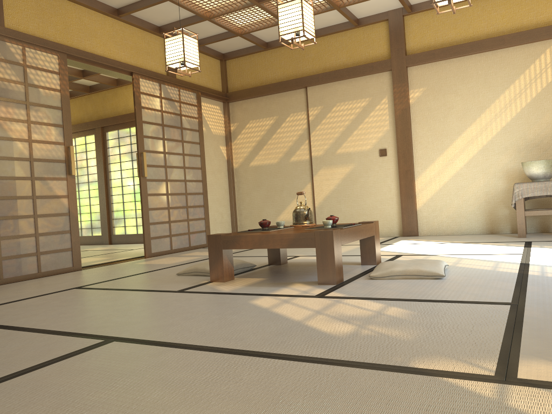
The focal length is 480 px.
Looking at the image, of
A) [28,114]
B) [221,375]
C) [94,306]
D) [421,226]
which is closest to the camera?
[221,375]

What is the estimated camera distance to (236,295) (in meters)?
2.93

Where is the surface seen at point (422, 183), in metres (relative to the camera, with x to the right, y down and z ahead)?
(1.92, -0.31, 6.26)

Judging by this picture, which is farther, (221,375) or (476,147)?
(476,147)

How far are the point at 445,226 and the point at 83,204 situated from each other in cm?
682

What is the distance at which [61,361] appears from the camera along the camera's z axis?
5.98ft

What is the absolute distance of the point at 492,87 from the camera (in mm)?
5819

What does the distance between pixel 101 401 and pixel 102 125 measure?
27.3 ft

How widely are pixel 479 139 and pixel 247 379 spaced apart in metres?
5.30

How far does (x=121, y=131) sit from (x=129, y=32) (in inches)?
126

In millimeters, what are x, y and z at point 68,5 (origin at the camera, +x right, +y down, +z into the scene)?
(-2243, -2173, 5160)

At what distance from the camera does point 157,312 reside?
2598 millimetres

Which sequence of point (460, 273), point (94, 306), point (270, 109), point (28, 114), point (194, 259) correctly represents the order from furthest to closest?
1. point (270, 109)
2. point (194, 259)
3. point (28, 114)
4. point (460, 273)
5. point (94, 306)

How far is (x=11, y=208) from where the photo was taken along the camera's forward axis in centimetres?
438

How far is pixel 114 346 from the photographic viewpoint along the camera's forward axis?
198 cm

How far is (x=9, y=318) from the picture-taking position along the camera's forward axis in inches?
106

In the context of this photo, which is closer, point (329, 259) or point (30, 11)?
point (329, 259)

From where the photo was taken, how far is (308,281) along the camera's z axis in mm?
3285

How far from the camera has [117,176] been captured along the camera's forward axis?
894cm

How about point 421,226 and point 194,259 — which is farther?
point 421,226

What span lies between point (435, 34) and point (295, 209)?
3.56 metres

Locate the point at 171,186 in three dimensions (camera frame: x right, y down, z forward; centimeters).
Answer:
(-138, -27, 629)

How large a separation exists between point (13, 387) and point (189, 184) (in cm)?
515
